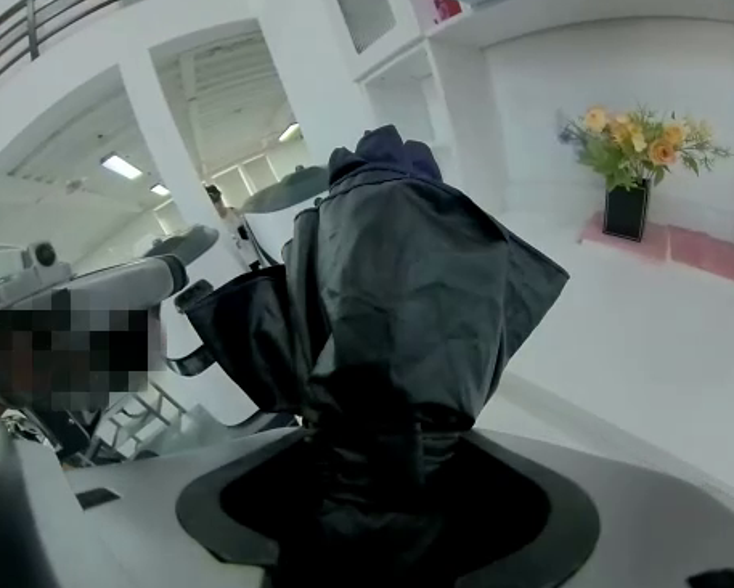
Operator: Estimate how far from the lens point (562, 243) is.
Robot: Approx. 17.1 in
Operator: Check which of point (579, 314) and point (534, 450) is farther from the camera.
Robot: Point (579, 314)
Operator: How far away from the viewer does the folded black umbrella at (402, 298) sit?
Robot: Approx. 3.5 in
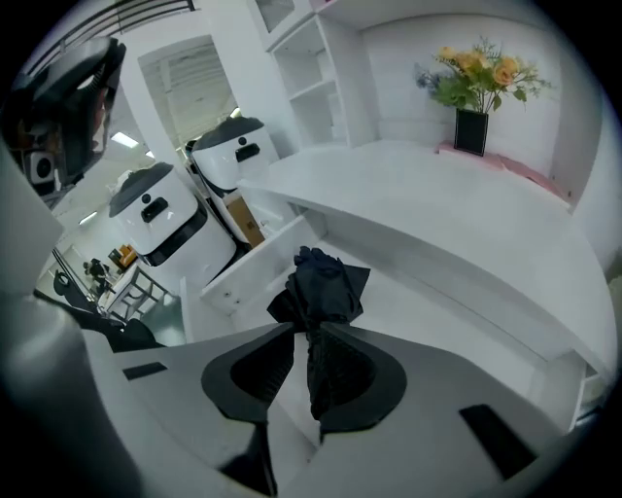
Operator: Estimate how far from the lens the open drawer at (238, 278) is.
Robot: Approx. 9.5 in
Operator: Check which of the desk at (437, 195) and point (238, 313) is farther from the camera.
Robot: Point (238, 313)
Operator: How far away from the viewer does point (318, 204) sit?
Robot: Approx. 8.3 in
